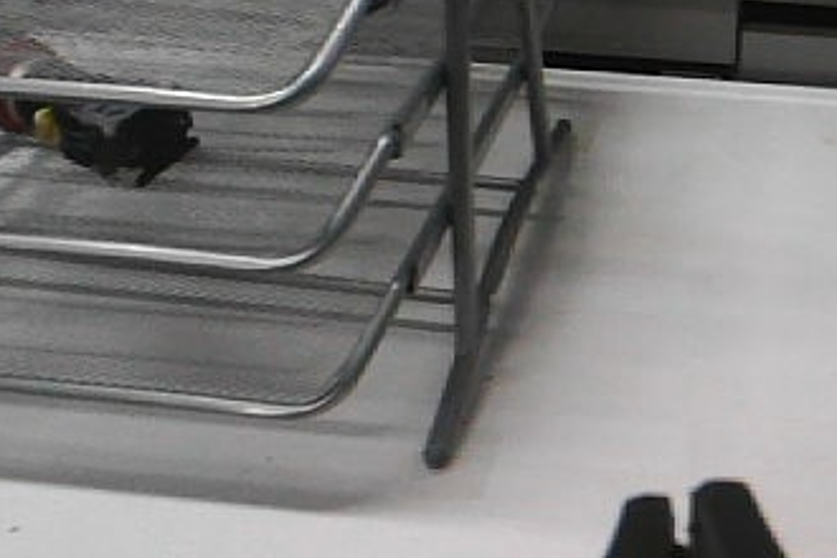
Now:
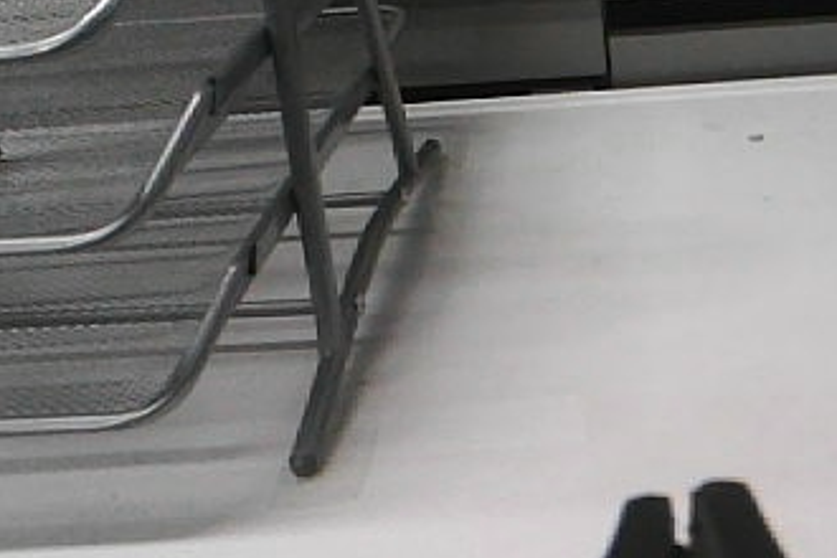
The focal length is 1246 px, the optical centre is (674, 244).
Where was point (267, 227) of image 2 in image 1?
[426, 243]
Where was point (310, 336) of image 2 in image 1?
[448, 320]
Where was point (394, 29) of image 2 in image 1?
[545, 13]
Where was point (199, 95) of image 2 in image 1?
[384, 139]
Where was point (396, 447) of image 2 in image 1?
[516, 450]
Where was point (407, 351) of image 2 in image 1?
[529, 349]
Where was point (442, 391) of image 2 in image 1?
[559, 398]
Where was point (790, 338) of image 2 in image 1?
out of view
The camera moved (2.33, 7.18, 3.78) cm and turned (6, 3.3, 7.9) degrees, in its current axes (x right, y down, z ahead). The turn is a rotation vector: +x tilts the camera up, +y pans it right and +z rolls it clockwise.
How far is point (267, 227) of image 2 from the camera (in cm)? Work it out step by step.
Same point in image 1: (426, 243)
Lens distortion: small
Without the rotation = (426, 243) rotated by (-6, -3.3, -7.9) degrees = (360, 414)
Disparity in y = 414 - 227 = 187 px
Pixels from centre = 414 - 244 = 170 px
Depth = (focal length * move down - pixels from centre * move ahead) / disparity = (1246 * 7.18 - 170 * 3.78) / 187 = (8946.28 - 642.6) / 187 = 8303.68 / 187 = 44.4 cm
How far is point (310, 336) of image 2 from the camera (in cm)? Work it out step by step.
Same point in image 1: (448, 320)
Lens distortion: small
Without the rotation = (448, 320) rotated by (-6, -3.3, -7.9) degrees = (392, 490)
Disparity in y = 490 - 336 = 154 px
Pixels from centre = 490 - 244 = 246 px
Depth = (focal length * move down - pixels from centre * move ahead) / disparity = (1246 * 7.18 - 246 * 3.78) / 154 = (8946.28 - 929.88) / 154 = 8016.4 / 154 = 52.1 cm
